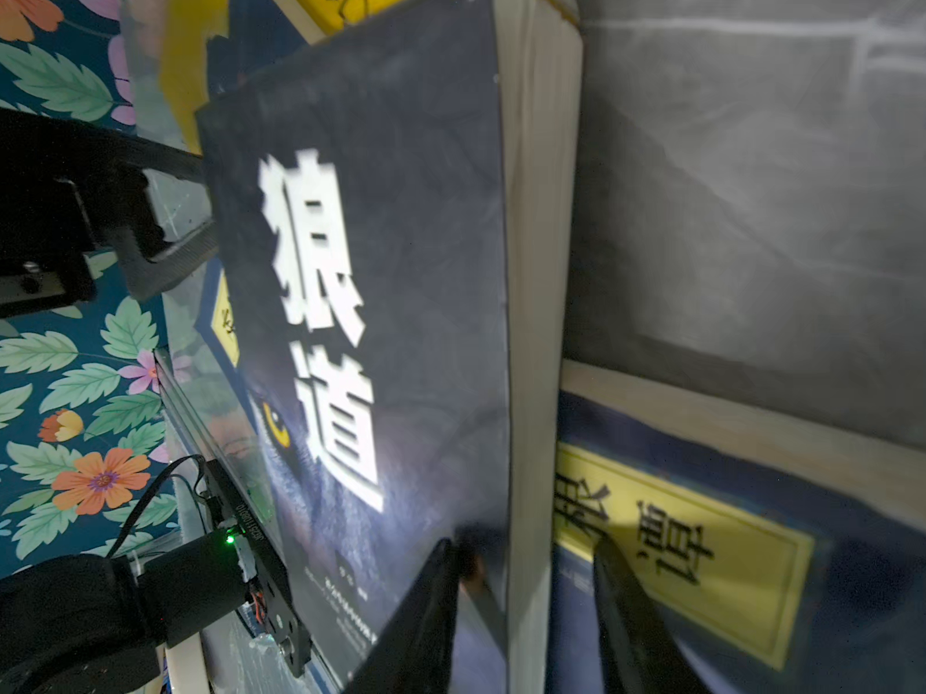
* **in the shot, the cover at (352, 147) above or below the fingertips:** Above.
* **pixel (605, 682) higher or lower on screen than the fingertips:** Lower.
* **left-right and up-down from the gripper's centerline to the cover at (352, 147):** Left 34 mm, then up 83 mm.
